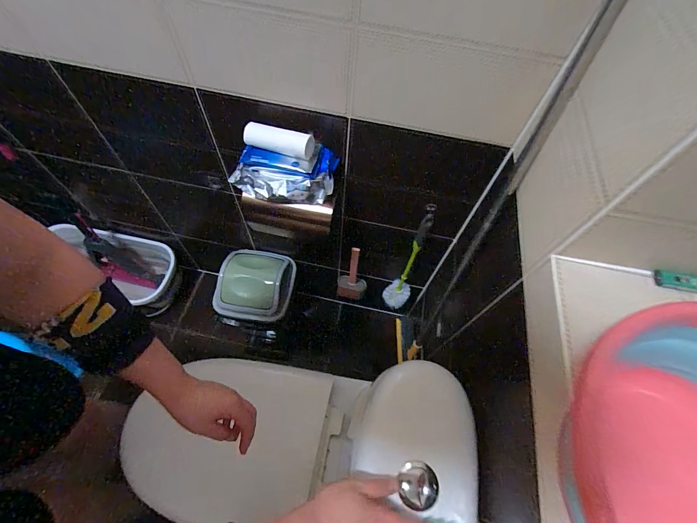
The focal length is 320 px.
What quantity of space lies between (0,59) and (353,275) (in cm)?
99.6

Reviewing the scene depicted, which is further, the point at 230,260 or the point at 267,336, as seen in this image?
the point at 267,336

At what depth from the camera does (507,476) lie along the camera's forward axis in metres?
0.484

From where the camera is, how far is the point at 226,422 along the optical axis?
1.465 feet

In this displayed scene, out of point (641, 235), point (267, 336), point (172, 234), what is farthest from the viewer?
point (267, 336)

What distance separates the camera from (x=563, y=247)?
37.7 centimetres

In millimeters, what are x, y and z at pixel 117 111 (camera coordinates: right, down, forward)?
(-538, -350, 750)

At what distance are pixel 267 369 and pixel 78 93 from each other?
0.765 metres

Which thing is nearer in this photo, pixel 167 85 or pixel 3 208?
pixel 3 208

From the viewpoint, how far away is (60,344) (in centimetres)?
35.1

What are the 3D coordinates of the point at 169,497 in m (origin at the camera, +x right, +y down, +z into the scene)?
(-0.390, 0.513, 0.702)

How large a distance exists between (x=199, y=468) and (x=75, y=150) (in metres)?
0.920

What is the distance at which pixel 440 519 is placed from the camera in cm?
40.9

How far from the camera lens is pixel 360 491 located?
38.8 centimetres

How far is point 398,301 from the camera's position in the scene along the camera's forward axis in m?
1.062

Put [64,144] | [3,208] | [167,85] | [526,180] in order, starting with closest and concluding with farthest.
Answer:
[3,208] → [526,180] → [167,85] → [64,144]

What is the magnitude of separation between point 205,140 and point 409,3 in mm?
564

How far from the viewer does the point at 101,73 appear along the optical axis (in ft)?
2.199

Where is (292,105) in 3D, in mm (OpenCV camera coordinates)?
(-105, -292, 604)

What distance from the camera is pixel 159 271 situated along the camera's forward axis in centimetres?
137.7

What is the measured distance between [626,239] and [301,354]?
47.35 inches

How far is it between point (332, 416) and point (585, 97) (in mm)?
751
